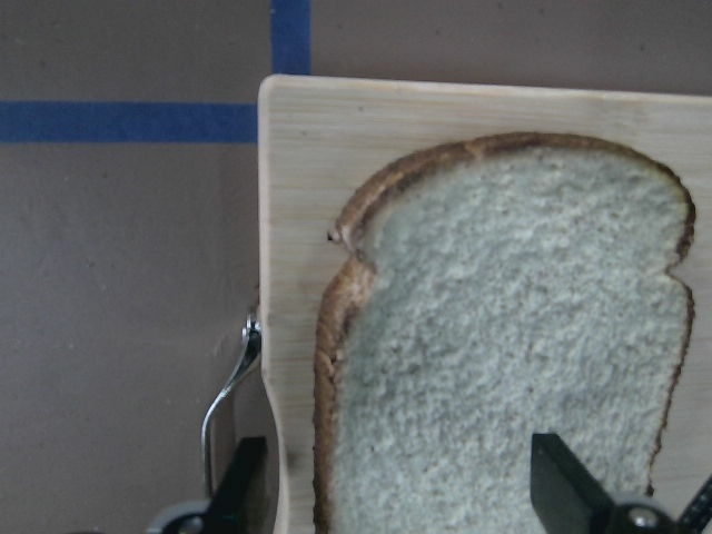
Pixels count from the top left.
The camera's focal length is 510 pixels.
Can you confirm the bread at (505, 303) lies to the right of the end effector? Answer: Yes.
